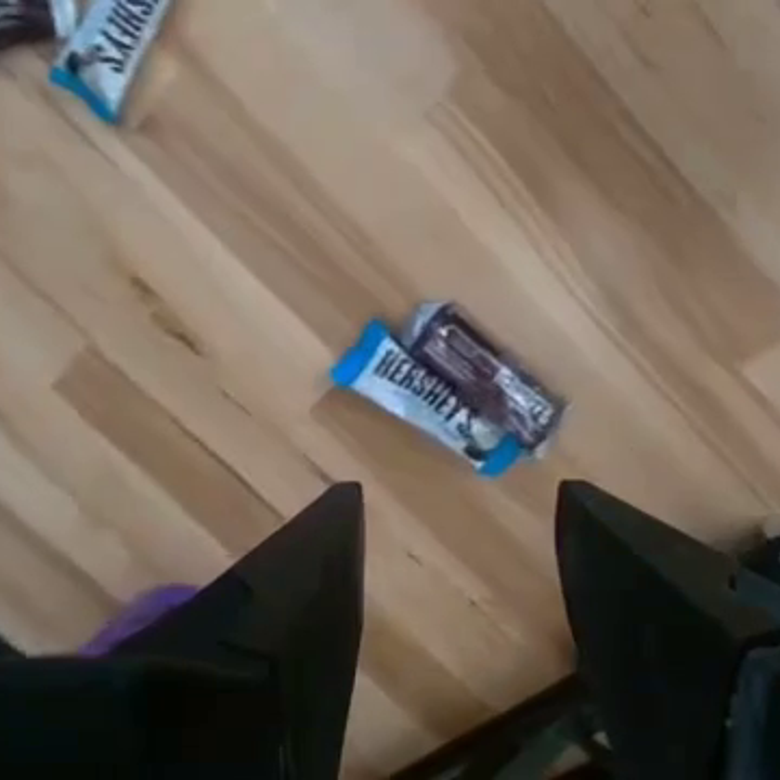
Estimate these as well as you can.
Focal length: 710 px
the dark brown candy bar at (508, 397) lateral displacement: 0.034 m to the right
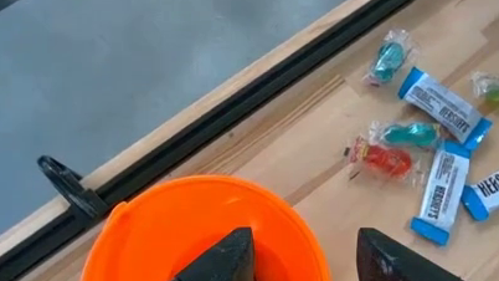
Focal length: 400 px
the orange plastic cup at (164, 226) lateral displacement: 0.083 m to the left
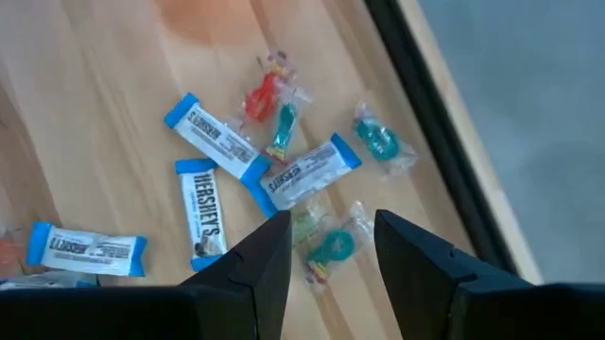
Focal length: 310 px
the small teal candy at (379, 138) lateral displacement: 0.048 m to the right
